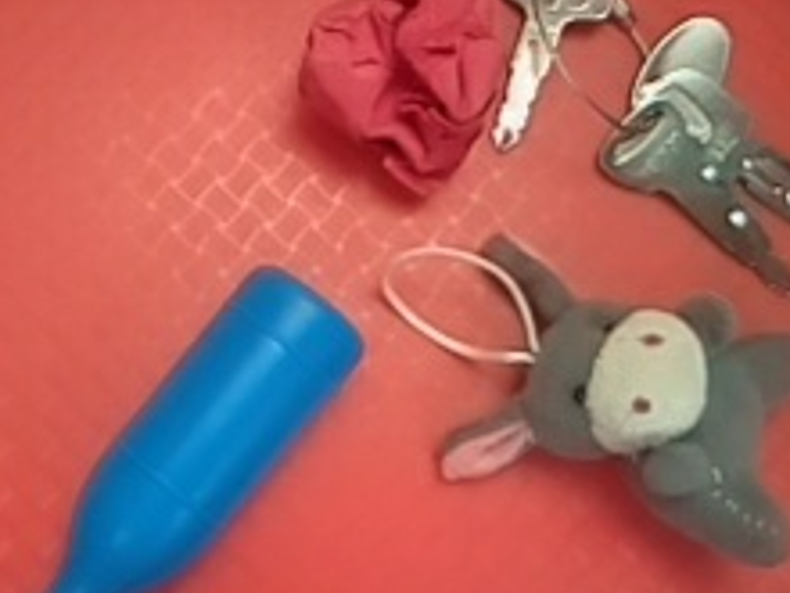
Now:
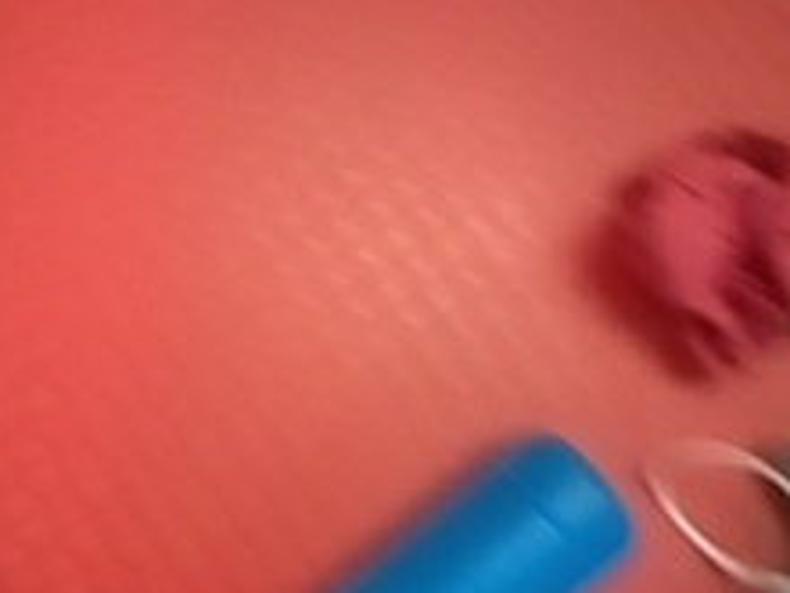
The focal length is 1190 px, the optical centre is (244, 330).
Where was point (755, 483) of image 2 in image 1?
[475, 276]
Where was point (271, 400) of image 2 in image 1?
[43, 301]
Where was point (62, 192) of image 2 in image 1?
out of view
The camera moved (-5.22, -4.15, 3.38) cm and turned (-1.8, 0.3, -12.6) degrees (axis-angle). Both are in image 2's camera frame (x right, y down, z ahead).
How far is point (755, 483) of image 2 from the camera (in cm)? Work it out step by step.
Match in image 1: (475, 276)
Lens distortion: too large to triangulate
Depth ≈ 25.4 cm
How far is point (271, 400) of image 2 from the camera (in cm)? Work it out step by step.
Match in image 1: (43, 301)
Lens distortion: small
With the camera's turn undone = (43, 301) rotated by (1.8, -0.3, 12.6) degrees = (52, 220)
Shift in x = 52 - 271 = -219 px
Pixels from centre = 52 - 244 = -192 px
Depth = (focal length * move right - pixels from centre * move ahead) / shift = (1190 * (-5.22) - (-192) * 3.38) / (-219) = (-6211.8 - (-648.96)) / (-219) = -5562.84 / (-219) = 25.4 cm
